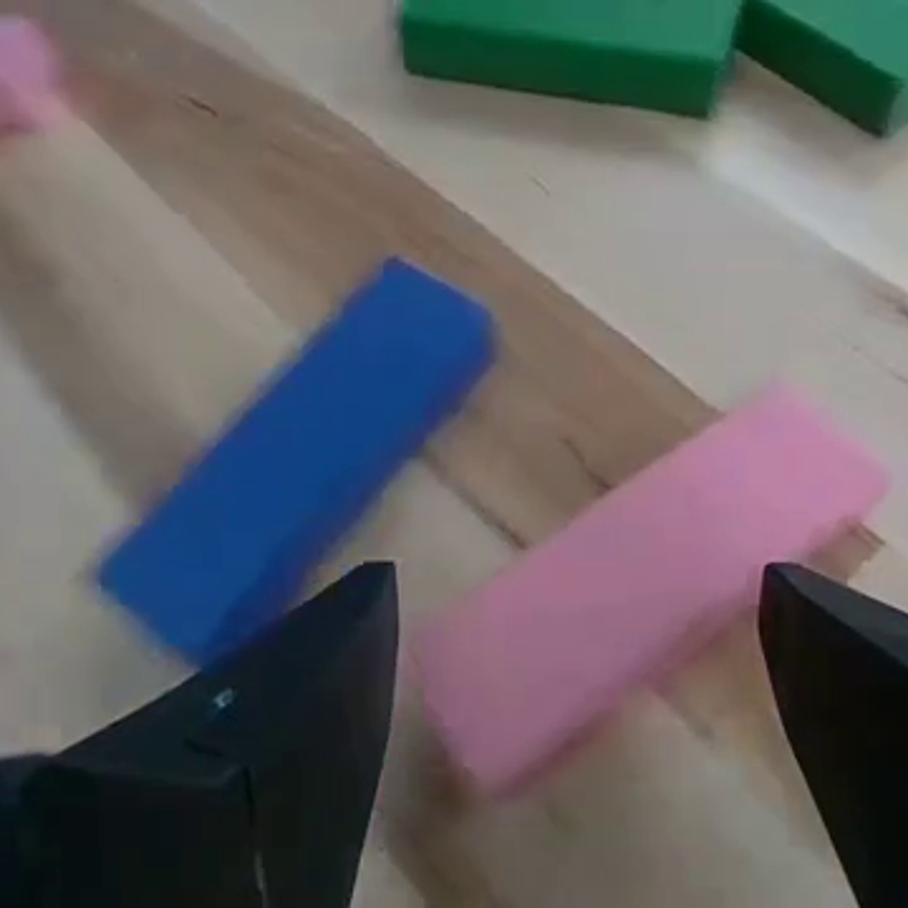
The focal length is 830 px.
fingertip offset to the green block at pixel (871, 54):
0.059 meters right, then 0.073 meters up, then 0.085 meters forward
fingertips → the pink block at pixel (636, 583):
0.014 meters
